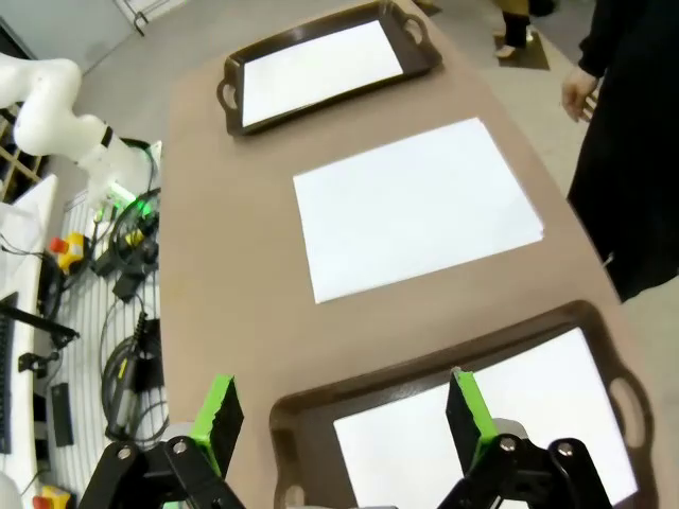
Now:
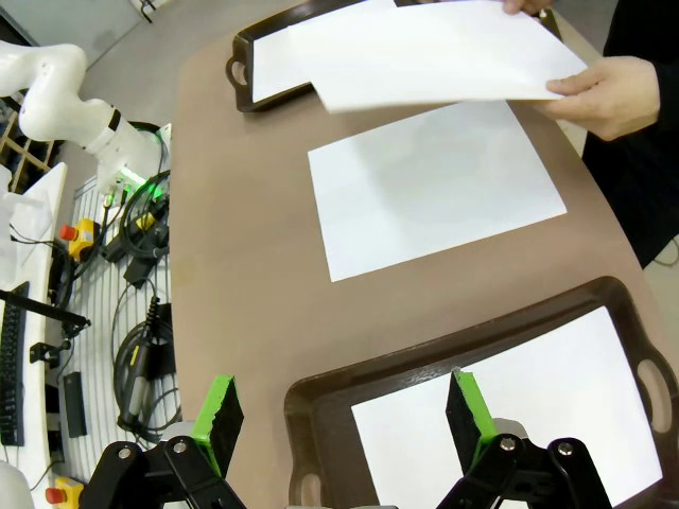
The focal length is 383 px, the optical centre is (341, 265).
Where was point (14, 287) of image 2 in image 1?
[3, 297]
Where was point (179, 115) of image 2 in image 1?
[171, 134]
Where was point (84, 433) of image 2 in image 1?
[71, 442]
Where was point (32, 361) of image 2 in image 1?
[20, 370]
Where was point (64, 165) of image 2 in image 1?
[55, 178]
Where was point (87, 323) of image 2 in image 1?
[76, 335]
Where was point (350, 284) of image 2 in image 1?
[333, 305]
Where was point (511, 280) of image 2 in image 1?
[488, 303]
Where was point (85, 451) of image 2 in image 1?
[72, 460]
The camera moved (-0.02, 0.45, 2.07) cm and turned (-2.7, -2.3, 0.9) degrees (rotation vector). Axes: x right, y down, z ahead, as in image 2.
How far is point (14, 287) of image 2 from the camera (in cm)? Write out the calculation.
Same point in image 1: (3, 297)
Lens distortion: too large to triangulate
Depth ≈ 84.1 cm
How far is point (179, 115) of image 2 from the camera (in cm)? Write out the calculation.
Same point in image 1: (171, 134)
Lens distortion: too large to triangulate
Depth ≈ 69.1 cm
